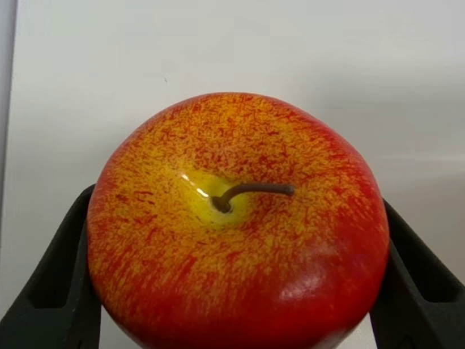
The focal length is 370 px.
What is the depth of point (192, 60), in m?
0.19
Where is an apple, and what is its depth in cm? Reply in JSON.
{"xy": [279, 262], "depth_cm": 6.9}
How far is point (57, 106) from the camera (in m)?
0.19
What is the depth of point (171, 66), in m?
0.19
